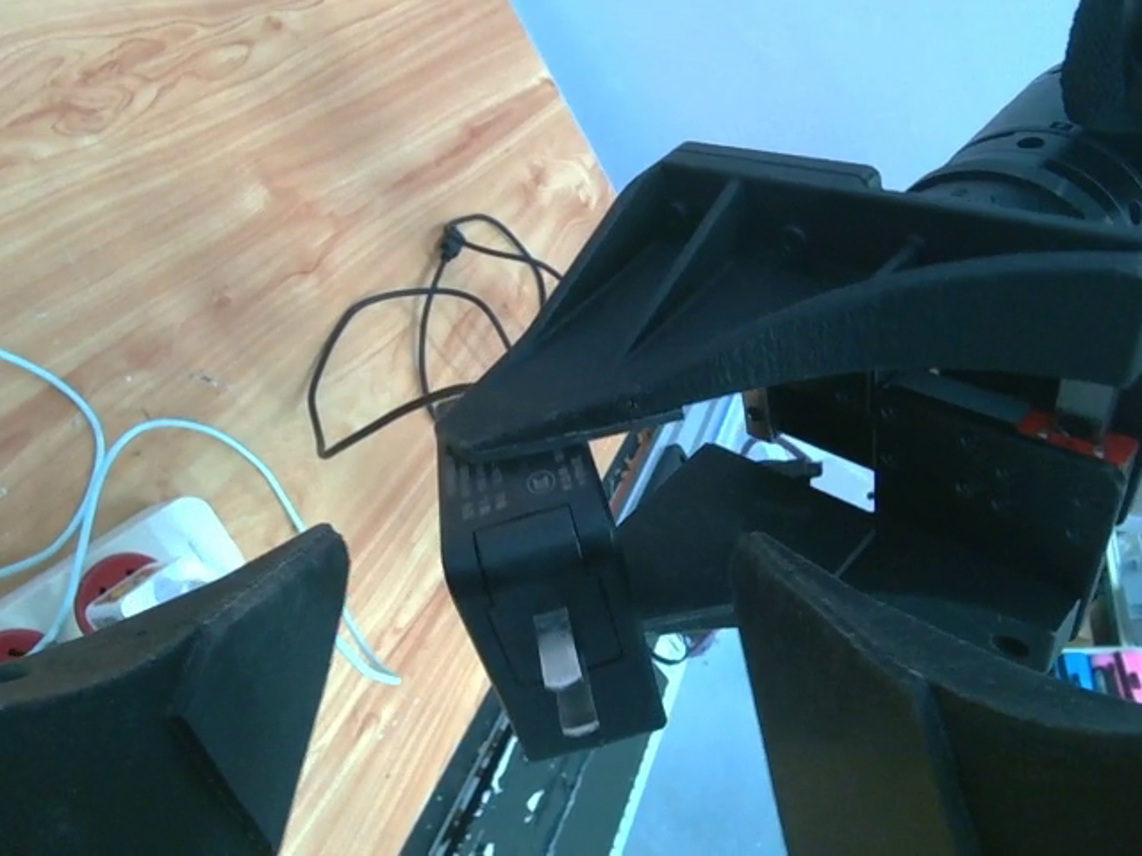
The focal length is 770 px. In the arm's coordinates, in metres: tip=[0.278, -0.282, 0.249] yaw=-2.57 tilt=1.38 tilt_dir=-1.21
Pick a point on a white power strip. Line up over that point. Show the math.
White power strip: at (173, 530)
Where the gripper would land: (538, 531)
Gap right in the image ≈ 0.013 m, after correcting for the viewing angle (in raw pixels, the point is left of the landing spot)
Gap up in the image ≈ 0.042 m
Image right, in the arm's axes = (cos(yaw), sin(yaw)) = (cos(-2.57), sin(-2.57)) = (-0.841, -0.541)
Image up, in the arm's axes = (-sin(yaw), cos(yaw)) = (0.541, -0.841)
Move = gap right × image right + gap up × image up = 0.013 × (-0.841, -0.541) + 0.042 × (0.541, -0.841) = (0.012, -0.042) m
New position = tip + move = (0.278, -0.282) + (0.012, -0.042) = (0.290, -0.324) m
Length of the move = √(0.012² + (-0.042)²) = 0.044 m
Already lined up (within 0.02 m)? 0.044 ≥ 0.02, so no
